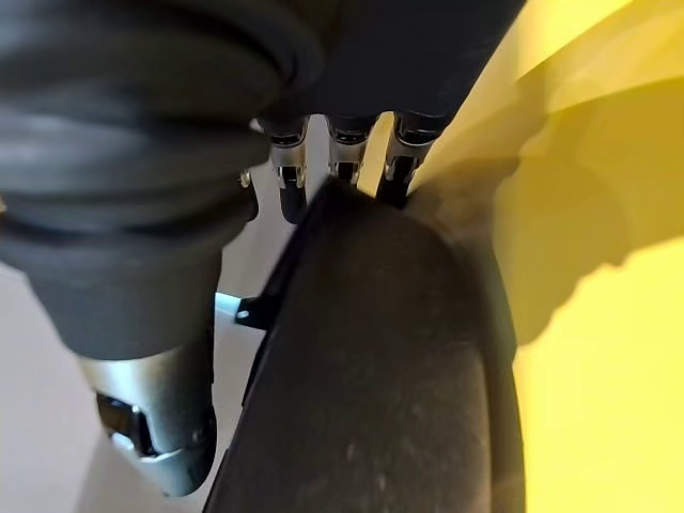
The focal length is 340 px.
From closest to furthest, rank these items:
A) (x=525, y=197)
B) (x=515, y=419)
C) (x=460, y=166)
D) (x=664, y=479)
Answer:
(x=664, y=479) → (x=515, y=419) → (x=525, y=197) → (x=460, y=166)

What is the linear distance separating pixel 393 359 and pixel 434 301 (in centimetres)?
2.4

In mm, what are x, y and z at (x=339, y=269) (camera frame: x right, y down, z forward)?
(4, -1, 99)

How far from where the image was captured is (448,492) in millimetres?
72

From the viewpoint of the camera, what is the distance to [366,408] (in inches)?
3.01

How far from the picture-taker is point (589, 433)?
0.251 feet

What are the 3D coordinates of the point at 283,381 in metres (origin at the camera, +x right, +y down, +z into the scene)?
(-0.010, 0.026, 0.082)

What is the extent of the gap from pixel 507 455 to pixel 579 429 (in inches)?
0.69

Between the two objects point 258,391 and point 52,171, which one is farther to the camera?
point 258,391

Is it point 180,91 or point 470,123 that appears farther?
point 470,123

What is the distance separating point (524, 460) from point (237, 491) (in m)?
0.068

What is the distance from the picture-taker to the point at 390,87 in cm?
7.7

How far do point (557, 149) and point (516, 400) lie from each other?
0.272 ft

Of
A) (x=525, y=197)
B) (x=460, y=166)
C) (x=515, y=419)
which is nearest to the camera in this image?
(x=515, y=419)

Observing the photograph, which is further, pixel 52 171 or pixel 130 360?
pixel 130 360

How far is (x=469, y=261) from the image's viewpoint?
4.69 inches

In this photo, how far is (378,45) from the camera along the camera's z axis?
0.066 metres

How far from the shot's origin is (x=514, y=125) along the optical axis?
0.431ft

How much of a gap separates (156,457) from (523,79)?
181mm

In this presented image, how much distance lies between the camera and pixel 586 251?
93mm

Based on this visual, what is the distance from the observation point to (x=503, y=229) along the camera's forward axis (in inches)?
4.51

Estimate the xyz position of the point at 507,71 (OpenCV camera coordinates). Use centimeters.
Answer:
(7.7, -8.6, 14.4)

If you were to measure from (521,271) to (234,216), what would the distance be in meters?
0.088
